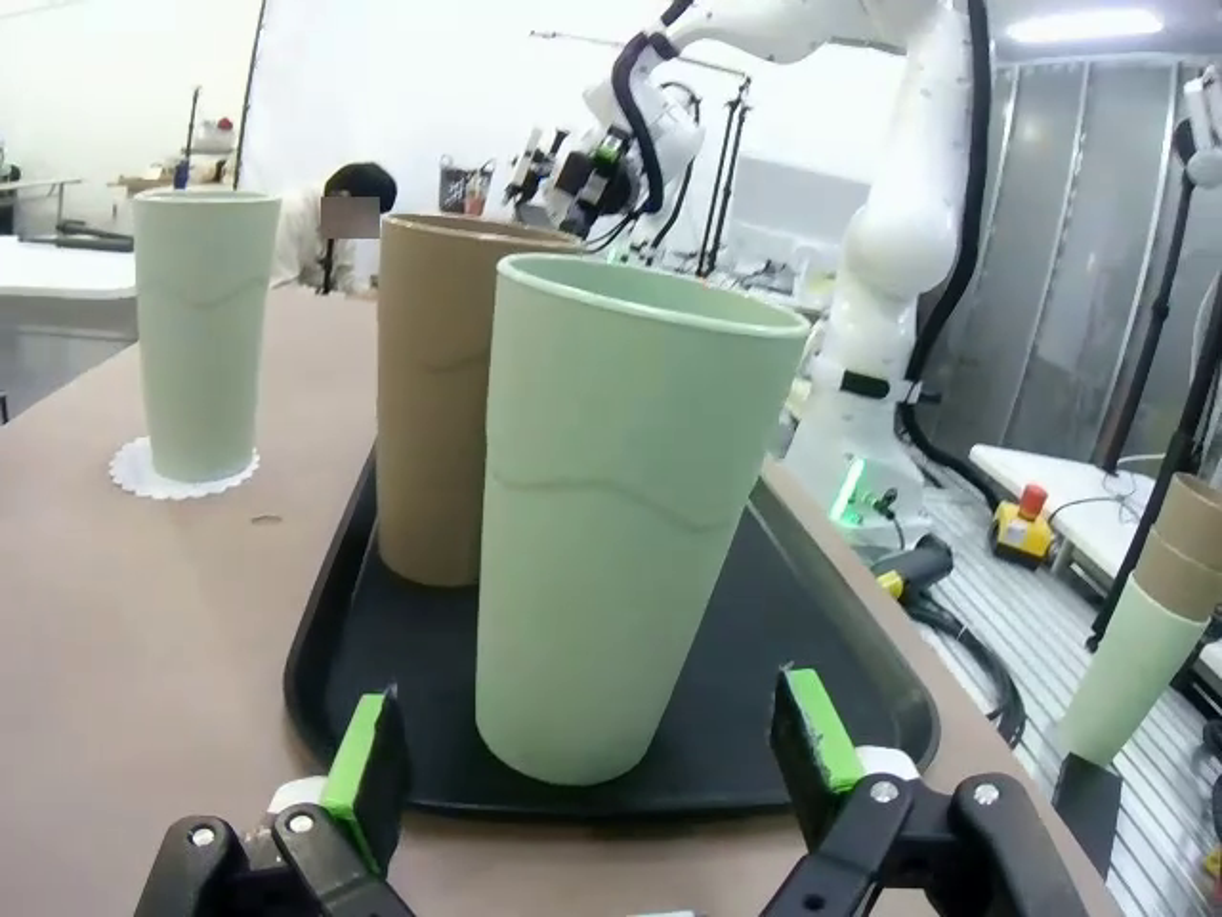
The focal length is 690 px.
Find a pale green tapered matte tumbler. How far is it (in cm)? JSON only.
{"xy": [638, 383], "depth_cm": 14.4}
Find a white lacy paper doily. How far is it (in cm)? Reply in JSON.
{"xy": [134, 472], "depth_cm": 34.2}
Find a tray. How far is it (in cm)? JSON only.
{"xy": [375, 629], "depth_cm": 26.3}
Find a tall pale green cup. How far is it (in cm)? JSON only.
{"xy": [205, 243], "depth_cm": 28.7}
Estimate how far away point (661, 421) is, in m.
0.147
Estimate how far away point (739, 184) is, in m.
2.103
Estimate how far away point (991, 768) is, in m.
0.243
